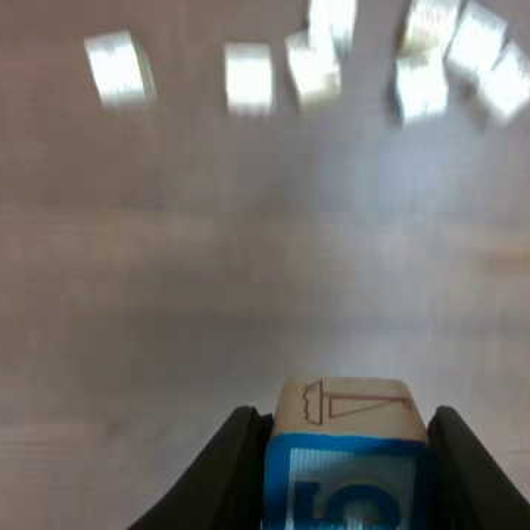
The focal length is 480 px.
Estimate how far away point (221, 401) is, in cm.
37.0
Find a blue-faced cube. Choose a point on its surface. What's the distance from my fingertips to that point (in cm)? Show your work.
Where the fingertips would meet: pixel (328, 435), depth ≈ 9.5 cm
Blue-faced cube: pixel (349, 448), depth ≈ 7.8 cm
Forward = object depth - fingertip depth = 7.8 - 9.5 = -1.7 cm
Right of the fingertips ≈ 0.4 cm
Down from the fingertips ≈ -0.4 cm
Straight-line distance = √(forward² + right² + down²) = √((-1.7)² + 0.4² + (-0.4)²) = 1.8 cm
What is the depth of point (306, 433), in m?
0.08
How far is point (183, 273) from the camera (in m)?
0.36
